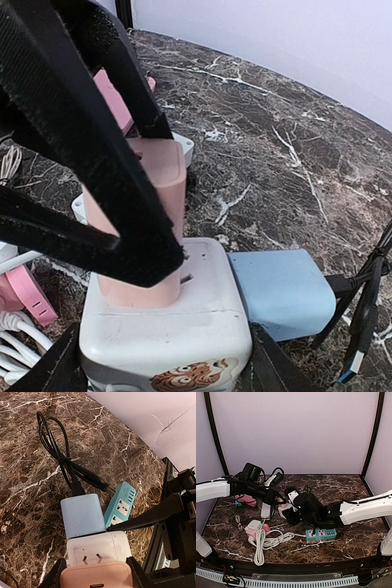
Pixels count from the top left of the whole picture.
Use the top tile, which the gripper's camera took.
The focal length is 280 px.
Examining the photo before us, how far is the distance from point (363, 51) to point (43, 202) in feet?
1.86

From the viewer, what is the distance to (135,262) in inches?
2.52

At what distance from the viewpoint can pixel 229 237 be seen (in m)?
0.29

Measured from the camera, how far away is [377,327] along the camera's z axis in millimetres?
239

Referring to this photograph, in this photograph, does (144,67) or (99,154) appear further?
(144,67)

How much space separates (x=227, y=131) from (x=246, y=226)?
0.498 ft

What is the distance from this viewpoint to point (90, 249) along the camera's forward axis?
0.06 m

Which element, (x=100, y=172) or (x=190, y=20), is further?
(x=190, y=20)

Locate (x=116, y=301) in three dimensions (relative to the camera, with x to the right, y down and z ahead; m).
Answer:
(-0.025, 0.034, 0.082)

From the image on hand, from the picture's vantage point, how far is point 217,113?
414mm

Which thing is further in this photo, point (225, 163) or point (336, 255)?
point (225, 163)

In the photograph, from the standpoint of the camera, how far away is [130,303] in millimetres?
81

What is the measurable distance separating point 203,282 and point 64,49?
0.267 feet

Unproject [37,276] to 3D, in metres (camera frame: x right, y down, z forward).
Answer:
(-0.164, 0.085, 0.252)

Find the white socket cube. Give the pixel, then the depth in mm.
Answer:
[167,320], 80 mm

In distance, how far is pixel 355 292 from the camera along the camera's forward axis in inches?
5.14

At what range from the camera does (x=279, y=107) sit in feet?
1.43

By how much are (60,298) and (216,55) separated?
0.52 m
